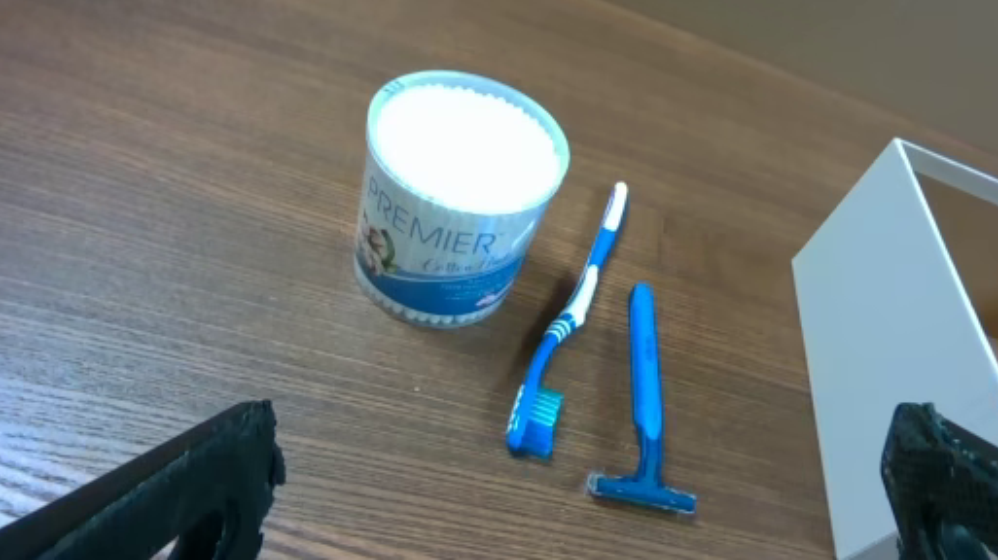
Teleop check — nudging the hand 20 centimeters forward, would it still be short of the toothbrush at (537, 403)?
No.
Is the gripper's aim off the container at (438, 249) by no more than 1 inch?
No.
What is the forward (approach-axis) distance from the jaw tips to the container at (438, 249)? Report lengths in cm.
13.6
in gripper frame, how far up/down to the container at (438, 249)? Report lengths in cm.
down 4.5
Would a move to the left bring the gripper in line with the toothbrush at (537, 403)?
Yes.
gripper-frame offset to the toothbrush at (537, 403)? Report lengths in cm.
left 1.9, down 10.9 and forward 12.3
